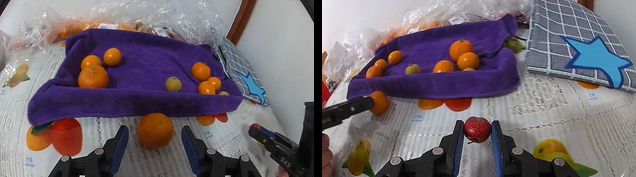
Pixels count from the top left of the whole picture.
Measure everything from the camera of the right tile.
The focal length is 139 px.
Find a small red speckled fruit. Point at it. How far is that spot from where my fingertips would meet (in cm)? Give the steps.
Where the fingertips would meet: at (478, 127), depth ≈ 12.9 cm
Small red speckled fruit: at (477, 132), depth ≈ 10.6 cm
Ahead = object depth - fingertip depth = 10.6 - 12.9 = -2.3 cm
Right of the fingertips ≈ -0.1 cm
Down from the fingertips ≈ -0.2 cm
Distance = √(ahead² + right² + down²) = √((-2.3)² + (-0.1)² + (-0.2)²) = 2.3 cm
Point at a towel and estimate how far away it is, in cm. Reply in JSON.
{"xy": [434, 82], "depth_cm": 17.9}
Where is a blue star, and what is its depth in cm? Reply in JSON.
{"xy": [585, 48], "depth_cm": 19.6}
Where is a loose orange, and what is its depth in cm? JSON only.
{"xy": [379, 102], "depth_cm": 17.9}
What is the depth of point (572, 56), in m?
0.184
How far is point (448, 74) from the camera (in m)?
0.171
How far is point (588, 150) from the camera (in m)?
0.101
